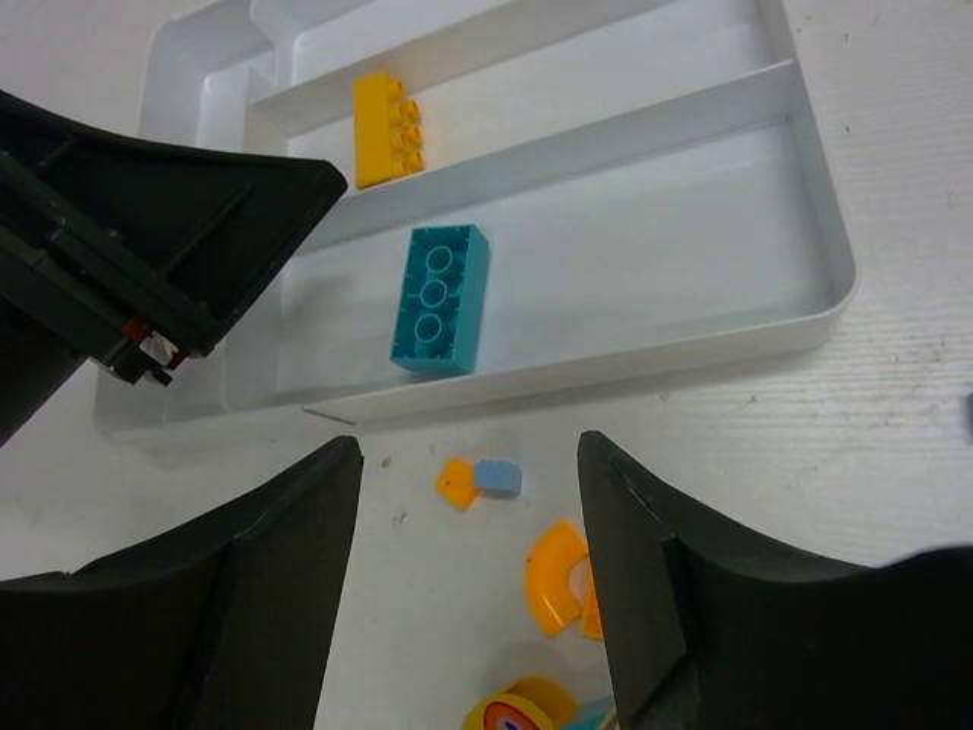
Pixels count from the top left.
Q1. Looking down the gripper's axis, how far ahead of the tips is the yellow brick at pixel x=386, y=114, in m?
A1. Approximately 0.20 metres.

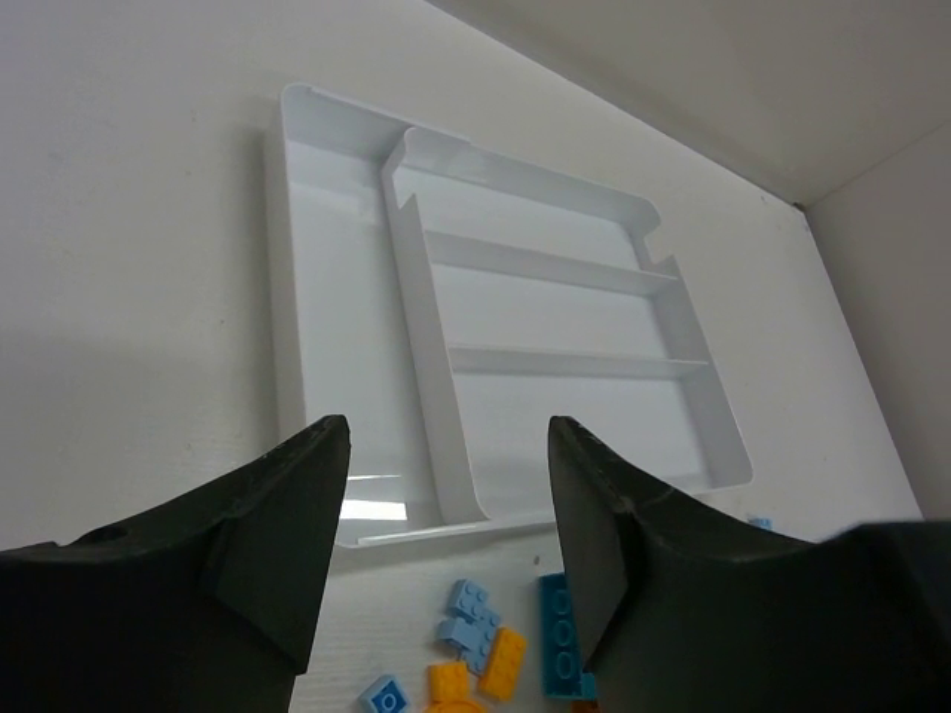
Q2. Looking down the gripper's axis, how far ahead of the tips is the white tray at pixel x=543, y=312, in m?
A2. Approximately 0.22 metres.

